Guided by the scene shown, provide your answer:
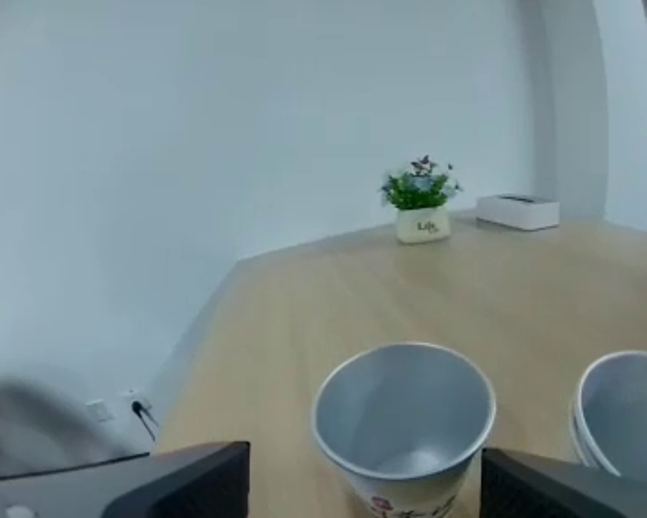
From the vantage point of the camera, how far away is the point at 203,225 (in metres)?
0.788

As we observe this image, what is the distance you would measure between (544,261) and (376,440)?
440mm

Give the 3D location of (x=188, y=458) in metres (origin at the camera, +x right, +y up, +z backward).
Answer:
(-0.038, -0.050, -0.058)

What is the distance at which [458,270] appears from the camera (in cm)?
41.7

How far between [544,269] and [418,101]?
2.195ft

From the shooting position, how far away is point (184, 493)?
0.148 feet

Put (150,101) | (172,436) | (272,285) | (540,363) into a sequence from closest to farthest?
(540,363), (172,436), (272,285), (150,101)

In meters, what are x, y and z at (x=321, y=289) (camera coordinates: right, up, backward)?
(-0.004, -0.050, -0.465)

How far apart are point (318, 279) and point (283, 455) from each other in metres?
0.360

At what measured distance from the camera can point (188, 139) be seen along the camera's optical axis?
0.729 metres

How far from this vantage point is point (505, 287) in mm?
330

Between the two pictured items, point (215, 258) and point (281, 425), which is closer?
point (281, 425)

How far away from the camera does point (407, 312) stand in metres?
0.325

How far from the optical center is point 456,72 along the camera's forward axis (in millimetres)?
782

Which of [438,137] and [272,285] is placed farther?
[438,137]

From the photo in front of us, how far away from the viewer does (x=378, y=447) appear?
0.407 feet

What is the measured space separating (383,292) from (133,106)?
0.835m

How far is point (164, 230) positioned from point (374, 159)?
0.646m

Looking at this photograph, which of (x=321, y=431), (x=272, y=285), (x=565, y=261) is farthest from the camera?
(x=272, y=285)

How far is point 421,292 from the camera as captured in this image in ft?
1.216

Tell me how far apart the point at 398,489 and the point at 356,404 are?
0.058 meters

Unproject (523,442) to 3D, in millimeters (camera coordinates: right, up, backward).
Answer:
(131, -116, -125)

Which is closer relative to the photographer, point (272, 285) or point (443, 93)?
point (272, 285)
